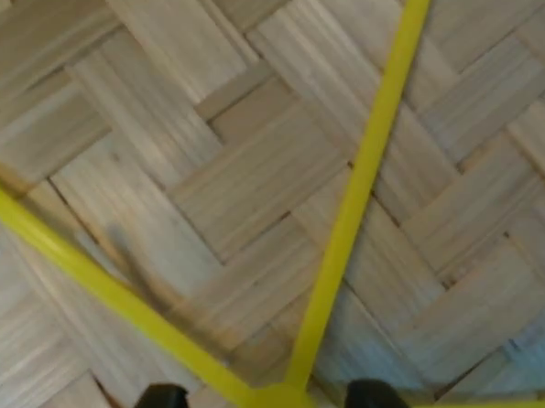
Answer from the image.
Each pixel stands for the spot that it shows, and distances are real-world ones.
The vector from the spot at [26, 407] to the spot at [171, 257] has a length of 3.8 cm.
From the viewpoint of this photo, the spot at [186, 266] is 14.5 cm away.
From the viewpoint of this photo, the spot at [26, 407] is 14.7 cm away.
The Euclidean distance from the spot at [101, 198] to the spot at [265, 314] measures 3.5 cm.
Taking depth into account, the spot at [114, 226] and the spot at [411, 371] are 6.0 cm apart.
